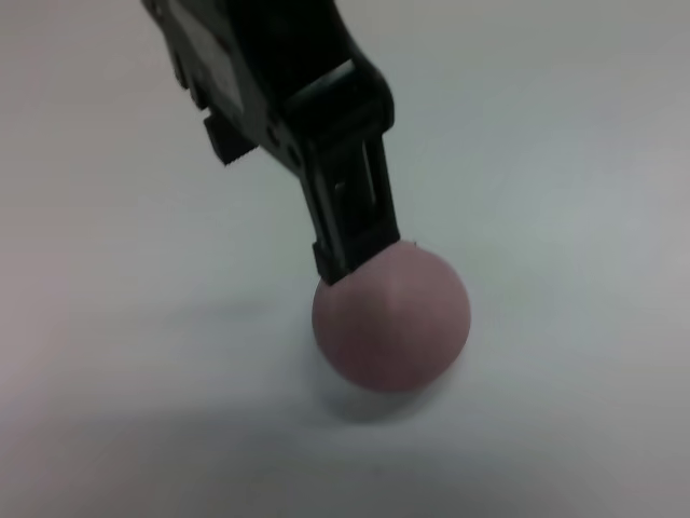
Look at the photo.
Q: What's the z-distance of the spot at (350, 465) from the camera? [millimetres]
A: 304 mm
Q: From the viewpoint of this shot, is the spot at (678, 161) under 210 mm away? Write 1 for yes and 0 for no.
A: 0
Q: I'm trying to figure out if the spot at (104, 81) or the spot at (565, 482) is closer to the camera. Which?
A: the spot at (565, 482)
